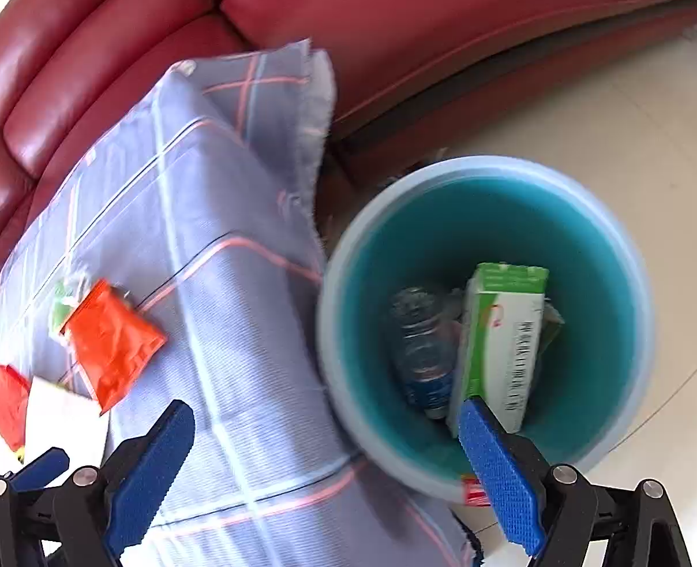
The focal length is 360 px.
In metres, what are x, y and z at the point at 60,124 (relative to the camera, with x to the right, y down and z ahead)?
(-0.739, -0.438, 0.629)

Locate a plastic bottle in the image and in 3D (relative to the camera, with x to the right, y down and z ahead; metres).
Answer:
[419,344], at (0.064, 0.054, 0.311)

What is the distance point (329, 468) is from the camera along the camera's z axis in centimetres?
16.8

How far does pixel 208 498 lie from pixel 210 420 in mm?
51

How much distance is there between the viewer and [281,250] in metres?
0.273

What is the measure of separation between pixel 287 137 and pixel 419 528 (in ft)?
1.393

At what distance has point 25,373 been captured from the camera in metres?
0.298

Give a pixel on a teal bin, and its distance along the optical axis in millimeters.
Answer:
[614,304], 210 millimeters

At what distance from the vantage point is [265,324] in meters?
0.199

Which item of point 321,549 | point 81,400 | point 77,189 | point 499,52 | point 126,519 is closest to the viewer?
point 126,519

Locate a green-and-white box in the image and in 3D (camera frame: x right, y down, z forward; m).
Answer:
(498,339), at (0.129, 0.046, 0.281)

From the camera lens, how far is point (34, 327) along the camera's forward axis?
31.2 cm

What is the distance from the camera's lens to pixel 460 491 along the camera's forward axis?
17.6 centimetres

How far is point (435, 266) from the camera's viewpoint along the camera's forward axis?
328 mm

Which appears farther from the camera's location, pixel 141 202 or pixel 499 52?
pixel 499 52

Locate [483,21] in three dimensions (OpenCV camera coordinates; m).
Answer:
(0.193, -0.366, 0.367)

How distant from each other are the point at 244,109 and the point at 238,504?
1.319ft

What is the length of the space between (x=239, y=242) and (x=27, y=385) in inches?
11.55

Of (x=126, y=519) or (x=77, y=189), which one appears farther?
(x=77, y=189)

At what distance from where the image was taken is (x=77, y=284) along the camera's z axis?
0.809 ft

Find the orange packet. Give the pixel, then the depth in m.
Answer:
(109, 339), 0.209 m
